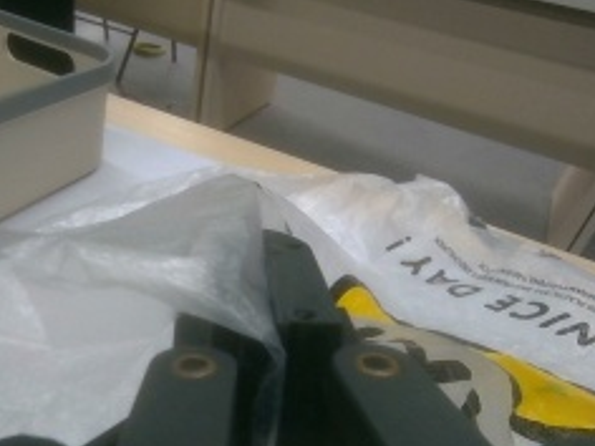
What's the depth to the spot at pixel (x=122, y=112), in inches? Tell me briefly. From the viewpoint of this photo, the spot at pixel (x=122, y=112) is 20.8 in away.
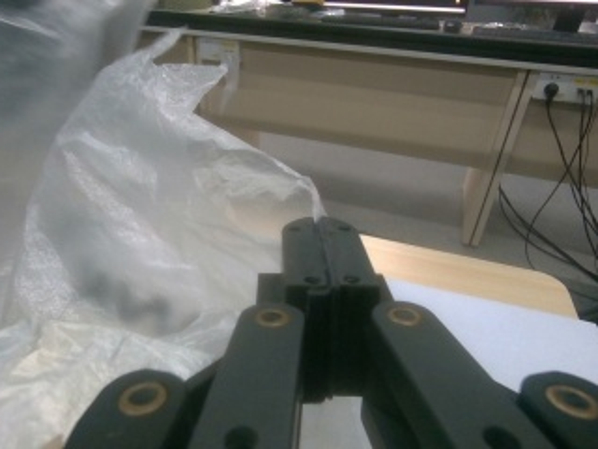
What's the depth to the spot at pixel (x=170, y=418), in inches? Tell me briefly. From the viewpoint of this photo, the spot at pixel (x=170, y=418) is 1.9 in away.
